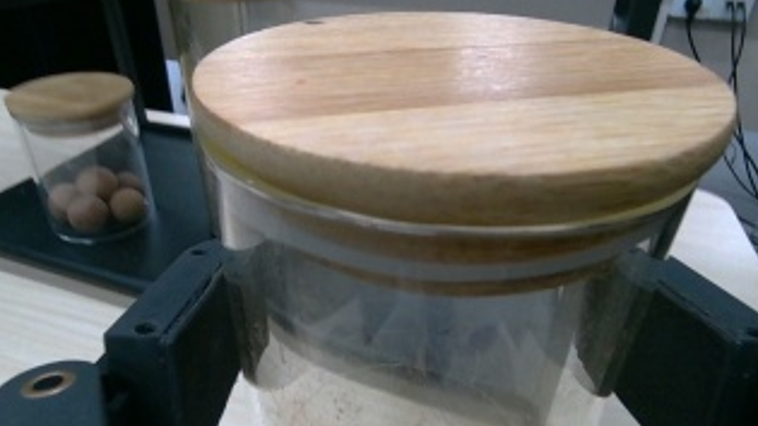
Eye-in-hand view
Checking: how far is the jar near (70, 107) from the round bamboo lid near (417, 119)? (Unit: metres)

0.290 m

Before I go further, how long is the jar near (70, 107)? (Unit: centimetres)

10.2 cm

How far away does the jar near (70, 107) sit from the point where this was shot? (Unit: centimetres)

28.2 cm

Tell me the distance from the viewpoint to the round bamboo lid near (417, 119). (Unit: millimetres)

52 mm

